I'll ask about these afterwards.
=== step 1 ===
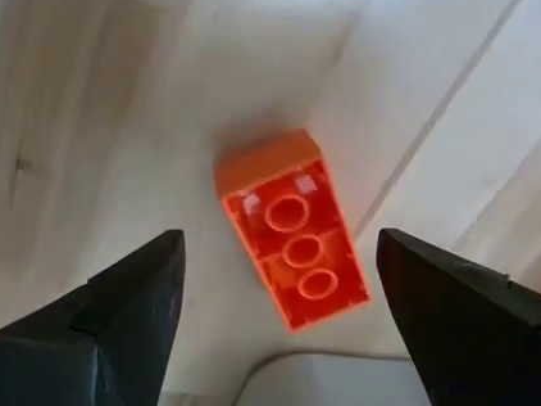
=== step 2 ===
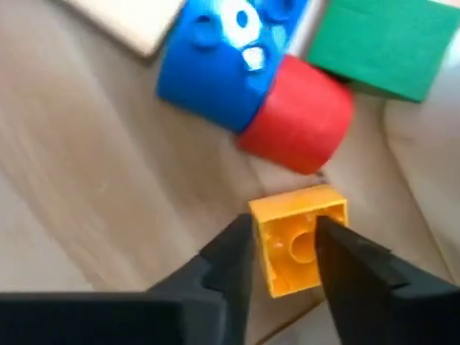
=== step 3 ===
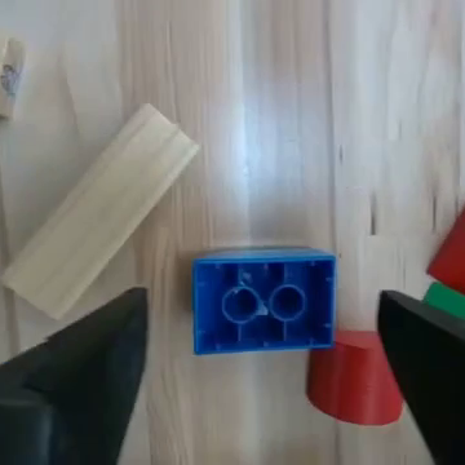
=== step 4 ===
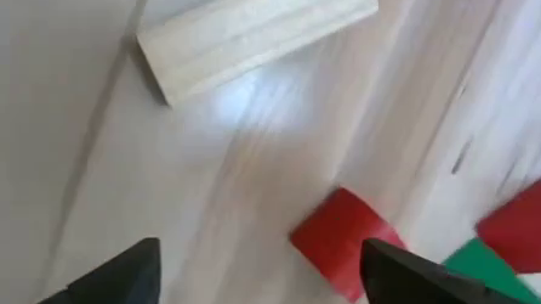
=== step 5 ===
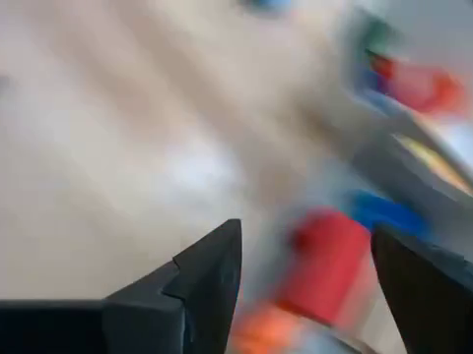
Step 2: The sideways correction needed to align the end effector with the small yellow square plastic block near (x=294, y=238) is 0.4 cm to the right.
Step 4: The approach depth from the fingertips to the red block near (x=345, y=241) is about 3.2 cm.
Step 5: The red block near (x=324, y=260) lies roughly 8.3 cm from the fingertips.
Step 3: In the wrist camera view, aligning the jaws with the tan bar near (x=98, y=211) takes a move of 5.3 cm to the left and 1.5 cm up.
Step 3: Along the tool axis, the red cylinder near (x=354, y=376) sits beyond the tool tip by 2.8 cm.
